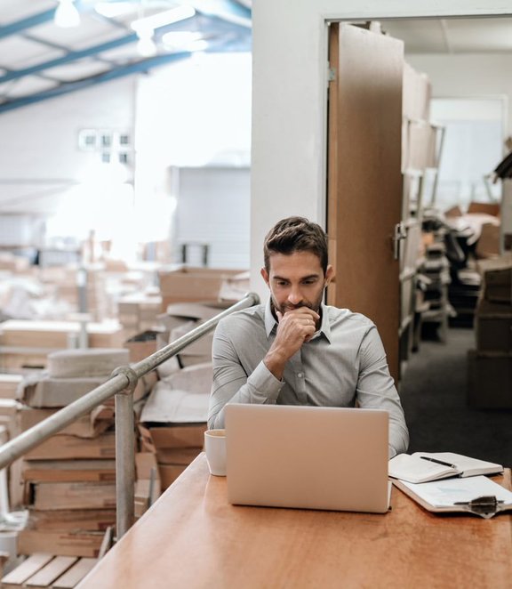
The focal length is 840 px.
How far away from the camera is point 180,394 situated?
11.7 ft

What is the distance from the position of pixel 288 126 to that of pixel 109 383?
193 cm

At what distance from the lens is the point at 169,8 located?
12.6 meters

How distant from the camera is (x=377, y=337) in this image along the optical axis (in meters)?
2.13

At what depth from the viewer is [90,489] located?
355cm

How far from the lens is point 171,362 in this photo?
385cm

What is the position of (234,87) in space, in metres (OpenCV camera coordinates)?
(-0.38, -3.57, 14.51)

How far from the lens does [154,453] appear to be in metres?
3.47

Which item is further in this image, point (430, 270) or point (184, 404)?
point (430, 270)

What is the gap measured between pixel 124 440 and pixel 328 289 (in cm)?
185

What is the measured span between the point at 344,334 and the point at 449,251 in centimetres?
686

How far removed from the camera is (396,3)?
315 cm

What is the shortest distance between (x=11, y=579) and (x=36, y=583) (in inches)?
3.8

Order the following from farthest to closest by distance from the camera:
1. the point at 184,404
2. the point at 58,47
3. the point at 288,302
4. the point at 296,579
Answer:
the point at 58,47 → the point at 184,404 → the point at 288,302 → the point at 296,579

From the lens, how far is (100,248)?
14.1 metres

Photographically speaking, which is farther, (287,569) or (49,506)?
(49,506)

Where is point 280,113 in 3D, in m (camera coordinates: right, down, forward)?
(0.10, -0.72, 3.35)

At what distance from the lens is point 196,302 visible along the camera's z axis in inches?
178

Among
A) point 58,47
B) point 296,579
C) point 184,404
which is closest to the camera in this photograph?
point 296,579

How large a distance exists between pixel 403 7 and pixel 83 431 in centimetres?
211

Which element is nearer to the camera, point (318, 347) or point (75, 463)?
point (318, 347)

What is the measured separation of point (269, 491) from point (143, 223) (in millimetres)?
13864

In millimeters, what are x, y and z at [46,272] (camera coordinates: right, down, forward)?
(-2859, -297, 11477)
